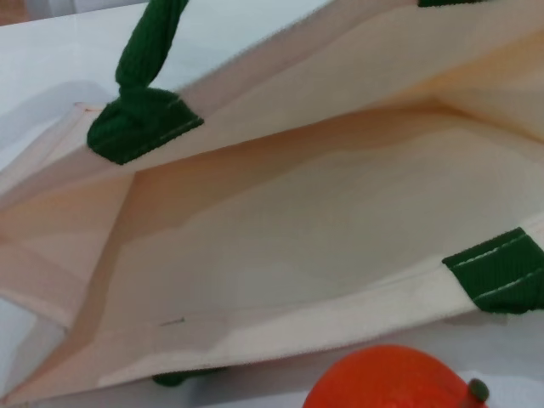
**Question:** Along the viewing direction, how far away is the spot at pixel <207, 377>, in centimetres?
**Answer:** 23.9

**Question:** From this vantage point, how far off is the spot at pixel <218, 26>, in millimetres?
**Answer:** 597

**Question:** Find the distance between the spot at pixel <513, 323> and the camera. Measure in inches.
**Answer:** 9.9

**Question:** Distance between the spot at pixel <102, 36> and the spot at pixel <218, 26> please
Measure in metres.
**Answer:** 0.133

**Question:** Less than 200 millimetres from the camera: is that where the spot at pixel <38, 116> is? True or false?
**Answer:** False

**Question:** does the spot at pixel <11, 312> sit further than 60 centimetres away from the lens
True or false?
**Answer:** False

